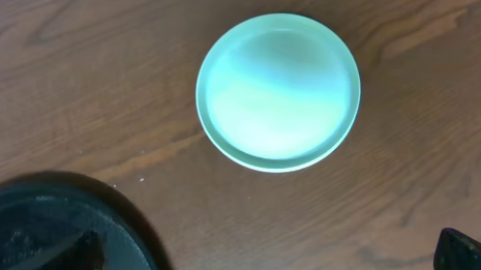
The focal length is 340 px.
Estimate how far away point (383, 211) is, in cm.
36.7
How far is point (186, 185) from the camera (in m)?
0.396
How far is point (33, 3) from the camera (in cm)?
48.0
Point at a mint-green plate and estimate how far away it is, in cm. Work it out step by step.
Position in the image: (279, 85)
Endpoints: (197, 93), (359, 93)
Apparent size = 359 - 197 = 162 px
Physical size ≈ 18.8 cm
Distance from the camera = focal length × physical size / apparent size = 340 × 18.8 / 162 = 39.5 cm
